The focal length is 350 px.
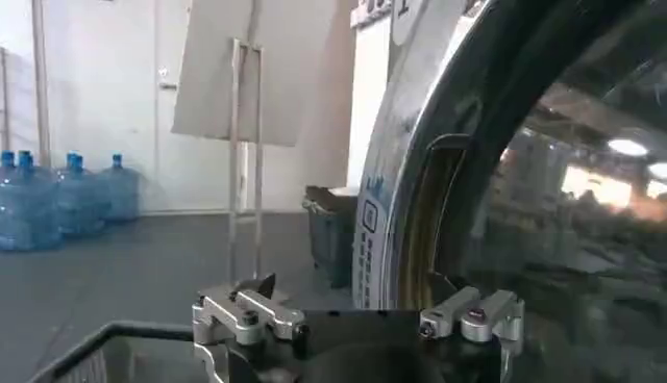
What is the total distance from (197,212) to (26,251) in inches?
53.25

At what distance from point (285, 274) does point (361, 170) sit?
73.9 cm

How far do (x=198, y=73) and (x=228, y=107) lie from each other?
0.553 ft

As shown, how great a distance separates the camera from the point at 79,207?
2.273 metres

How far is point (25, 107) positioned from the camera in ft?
8.049

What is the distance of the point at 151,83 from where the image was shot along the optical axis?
109.90 inches

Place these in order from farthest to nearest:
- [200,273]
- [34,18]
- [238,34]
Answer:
[34,18] → [200,273] → [238,34]

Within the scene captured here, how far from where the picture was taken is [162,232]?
8.191 feet

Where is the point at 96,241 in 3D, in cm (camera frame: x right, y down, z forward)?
(-150.5, 27.2, 213.2)

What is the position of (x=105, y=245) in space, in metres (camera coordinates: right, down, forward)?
(-1.422, 0.287, 2.097)

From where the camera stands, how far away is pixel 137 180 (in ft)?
9.316

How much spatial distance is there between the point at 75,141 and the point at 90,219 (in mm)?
713

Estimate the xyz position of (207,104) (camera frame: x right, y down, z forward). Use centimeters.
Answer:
(-49.6, -35.9, 131.6)

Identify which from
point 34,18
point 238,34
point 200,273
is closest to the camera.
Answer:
point 238,34

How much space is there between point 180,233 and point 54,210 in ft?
2.444

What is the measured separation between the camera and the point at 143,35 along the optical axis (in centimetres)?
271.9

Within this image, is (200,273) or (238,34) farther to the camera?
(200,273)

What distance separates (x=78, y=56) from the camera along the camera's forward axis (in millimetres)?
2563

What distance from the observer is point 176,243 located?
7.449 ft

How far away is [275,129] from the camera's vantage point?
1.591 meters

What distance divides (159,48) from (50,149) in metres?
1.133

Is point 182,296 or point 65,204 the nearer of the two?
point 182,296
